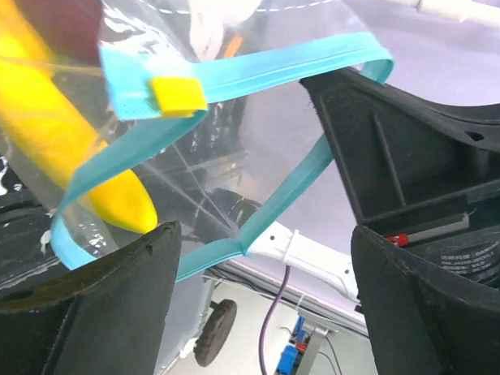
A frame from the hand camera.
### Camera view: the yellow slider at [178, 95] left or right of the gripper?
Left.

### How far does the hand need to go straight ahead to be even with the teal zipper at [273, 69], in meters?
0.041 meters.

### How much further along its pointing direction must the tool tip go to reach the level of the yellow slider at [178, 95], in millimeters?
14 millimeters.

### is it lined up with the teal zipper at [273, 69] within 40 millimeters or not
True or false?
False.

